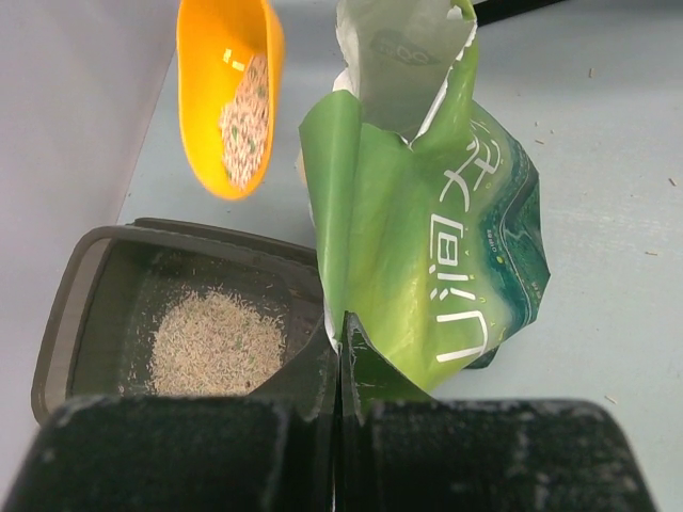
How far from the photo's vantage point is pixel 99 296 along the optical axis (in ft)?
1.517

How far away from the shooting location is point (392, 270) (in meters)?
0.176

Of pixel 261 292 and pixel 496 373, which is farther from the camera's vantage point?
pixel 261 292

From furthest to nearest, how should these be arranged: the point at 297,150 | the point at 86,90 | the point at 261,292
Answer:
the point at 86,90
the point at 297,150
the point at 261,292

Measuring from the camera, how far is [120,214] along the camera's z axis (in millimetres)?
583

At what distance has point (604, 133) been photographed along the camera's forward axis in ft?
1.171

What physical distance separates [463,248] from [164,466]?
0.208 meters

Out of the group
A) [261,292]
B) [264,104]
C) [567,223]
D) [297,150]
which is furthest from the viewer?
[297,150]

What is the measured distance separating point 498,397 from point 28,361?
562mm

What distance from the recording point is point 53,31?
1.535 feet

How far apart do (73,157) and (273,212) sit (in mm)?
271

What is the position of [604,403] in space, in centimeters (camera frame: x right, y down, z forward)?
(20.2, 11.2, 32.2)

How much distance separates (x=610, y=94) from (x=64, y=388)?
1.964 feet

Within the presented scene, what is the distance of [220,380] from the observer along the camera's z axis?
1.462ft

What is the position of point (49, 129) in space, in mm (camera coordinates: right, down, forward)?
(-348, -153, 486)

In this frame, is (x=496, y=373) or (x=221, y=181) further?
(x=496, y=373)

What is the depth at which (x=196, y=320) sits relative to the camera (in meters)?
0.463

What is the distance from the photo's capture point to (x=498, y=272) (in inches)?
9.88

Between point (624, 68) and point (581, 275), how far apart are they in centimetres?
18.6

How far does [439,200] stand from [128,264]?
40.2cm

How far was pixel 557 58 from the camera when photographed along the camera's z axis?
0.383 m

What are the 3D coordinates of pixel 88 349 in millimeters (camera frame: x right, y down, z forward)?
(-286, 100, 459)

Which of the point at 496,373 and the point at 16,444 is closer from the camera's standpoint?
the point at 496,373
